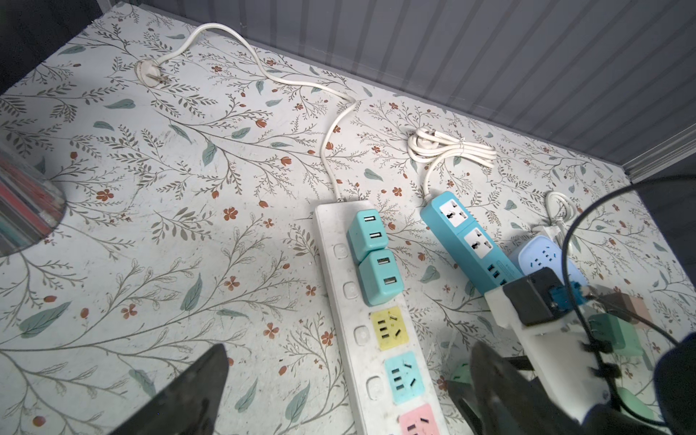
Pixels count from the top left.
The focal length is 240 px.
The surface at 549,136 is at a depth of 0.60 m.
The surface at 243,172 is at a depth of 0.32 m.
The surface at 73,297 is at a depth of 0.22 m.
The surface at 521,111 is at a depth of 0.56 m.
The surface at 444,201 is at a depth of 0.35 m.
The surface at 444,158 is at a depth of 0.45 m.
